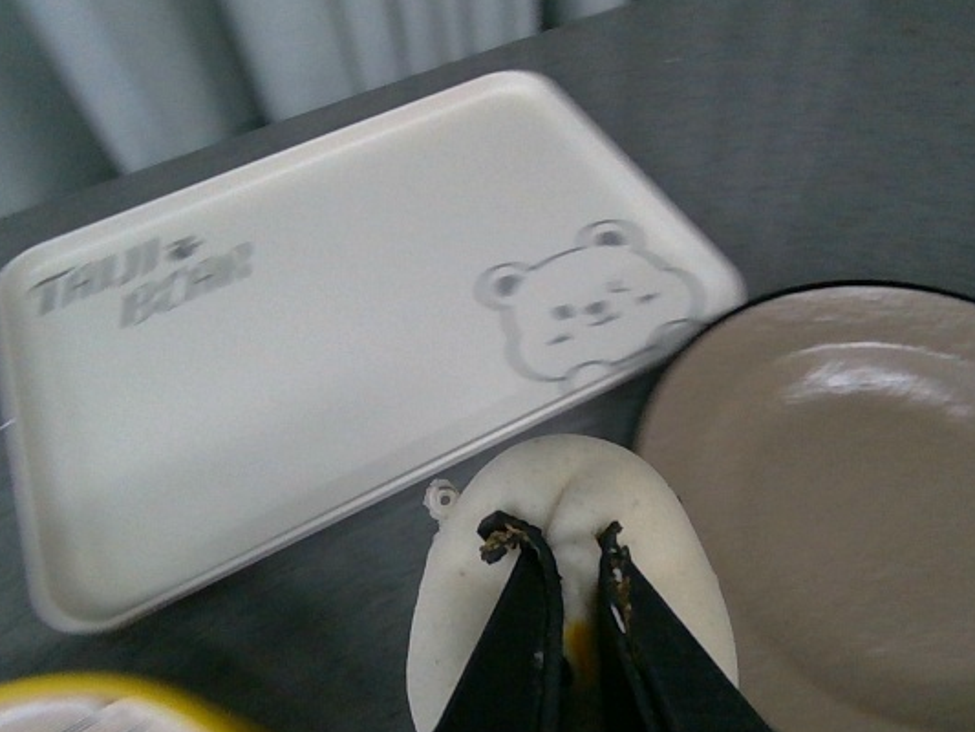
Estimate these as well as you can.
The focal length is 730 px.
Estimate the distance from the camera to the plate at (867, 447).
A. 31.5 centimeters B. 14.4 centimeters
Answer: A
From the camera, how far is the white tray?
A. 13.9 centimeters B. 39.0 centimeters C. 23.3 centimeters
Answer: B
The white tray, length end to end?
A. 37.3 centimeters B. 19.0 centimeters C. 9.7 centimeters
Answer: A
